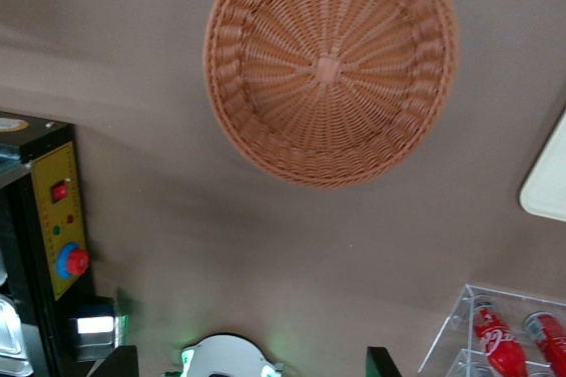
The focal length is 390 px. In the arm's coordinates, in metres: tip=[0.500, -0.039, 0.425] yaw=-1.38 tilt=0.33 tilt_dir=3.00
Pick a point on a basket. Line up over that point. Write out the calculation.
Basket: pixel (331, 79)
Spot straight below the gripper: (306, 128)
Gap right in the image ≈ 0.032 m
Gap up in the image ≈ 0.063 m
Image right, in the arm's axes = (cos(yaw), sin(yaw)) = (cos(-1.38), sin(-1.38)) = (0.190, -0.982)
Image up, in the arm's axes = (-sin(yaw), cos(yaw)) = (0.982, 0.190)
Move = gap right · image right + gap up · image up = 0.032 · (0.190, -0.982) + 0.063 · (0.982, 0.190) = (0.068, -0.019) m
Goal = tip + move = (0.500, -0.039) + (0.068, -0.019) = (0.568, -0.058) m
Distance to move = √(0.068² + (-0.019)²) = 0.071 m
Already lined up (within 0.02 m)? 0.071 ≥ 0.02, so no
